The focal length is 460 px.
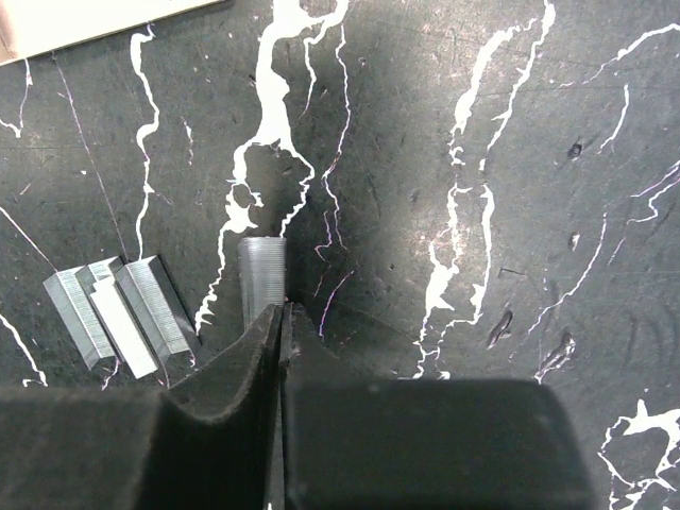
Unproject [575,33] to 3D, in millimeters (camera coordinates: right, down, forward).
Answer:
(58, -55, 119)

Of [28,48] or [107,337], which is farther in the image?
[107,337]

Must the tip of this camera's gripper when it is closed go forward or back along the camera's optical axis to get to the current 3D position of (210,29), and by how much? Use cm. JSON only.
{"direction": "back", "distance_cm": 2.8}

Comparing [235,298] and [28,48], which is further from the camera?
[235,298]

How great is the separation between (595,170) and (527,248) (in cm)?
2.7

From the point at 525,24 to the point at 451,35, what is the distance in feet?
0.06

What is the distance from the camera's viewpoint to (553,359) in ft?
0.51

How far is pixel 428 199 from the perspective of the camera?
0.14m

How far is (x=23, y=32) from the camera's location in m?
0.11

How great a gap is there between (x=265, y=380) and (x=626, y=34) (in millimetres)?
120

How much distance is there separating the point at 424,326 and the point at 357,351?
0.93 inches

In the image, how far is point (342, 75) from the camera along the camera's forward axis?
12.4 centimetres

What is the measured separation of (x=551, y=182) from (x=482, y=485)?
11.9 centimetres

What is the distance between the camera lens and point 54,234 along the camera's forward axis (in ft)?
0.47

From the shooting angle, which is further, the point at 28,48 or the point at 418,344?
the point at 418,344

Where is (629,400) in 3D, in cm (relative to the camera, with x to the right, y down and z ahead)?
(9.6, 4.8, 15.9)

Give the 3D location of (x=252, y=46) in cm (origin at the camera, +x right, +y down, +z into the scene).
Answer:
(-2.3, -5.6, 12.1)

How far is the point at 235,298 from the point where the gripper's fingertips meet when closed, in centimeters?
1.6

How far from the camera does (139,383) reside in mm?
165

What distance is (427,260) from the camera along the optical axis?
0.14m

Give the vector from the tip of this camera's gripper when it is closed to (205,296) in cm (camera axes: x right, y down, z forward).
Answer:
(-2.5, -0.5, 0.2)

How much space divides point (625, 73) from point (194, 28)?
0.11m

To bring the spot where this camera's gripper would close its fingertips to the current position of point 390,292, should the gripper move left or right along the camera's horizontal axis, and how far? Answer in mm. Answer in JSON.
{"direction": "right", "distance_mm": 35}

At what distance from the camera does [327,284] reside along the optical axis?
0.15m

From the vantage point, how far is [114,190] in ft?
0.45
